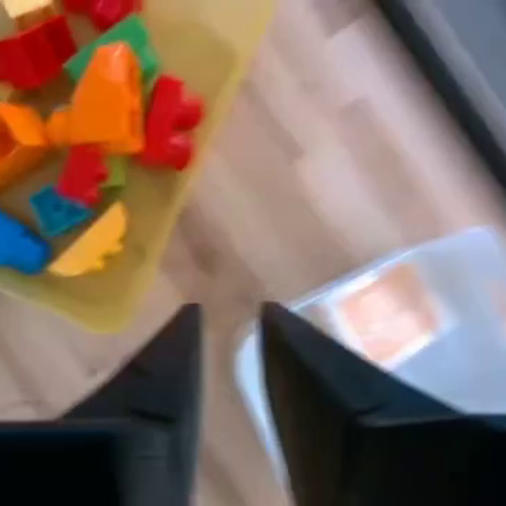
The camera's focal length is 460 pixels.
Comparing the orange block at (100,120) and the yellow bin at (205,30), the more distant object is the yellow bin.
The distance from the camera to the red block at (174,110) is 32 centimeters.
